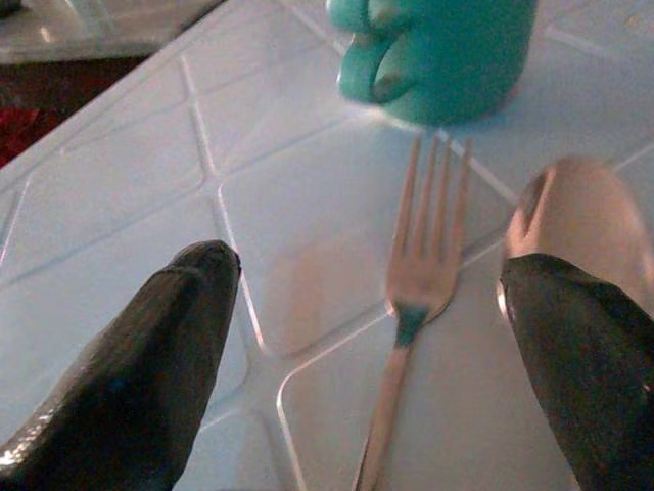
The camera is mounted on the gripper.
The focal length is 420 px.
**Question:** Would you say the fork at pixel (414, 297) is behind pixel (448, 421), depth-wise, from the camera's view? Reply YES or NO.
**Answer:** YES.

**Question:** Would you say the mug at pixel (439, 56) is behind the spoon at pixel (577, 219), depth-wise, from the camera's view? Reply YES or NO.
**Answer:** YES.

**Question:** Would you say pixel (237, 352) is behind pixel (280, 183), depth-wise, from the camera's view? Reply YES or NO.
**Answer:** NO.

**Question:** Would you say pixel (118, 359) is behind pixel (128, 227), depth-wise, from the camera's view? Reply YES or NO.
**Answer:** NO.

**Question:** Would you say pixel (385, 238) is behind pixel (557, 57), depth-wise, from the camera's view? Reply YES or NO.
**Answer:** NO.

**Question:** Pixel (448, 421) is how far from the fork at pixel (414, 297)?
**Answer:** 37 millimeters.

**Question:** how far is it pixel (557, 57) to the mug at pixel (439, 56)
**Answer:** 92 millimeters.

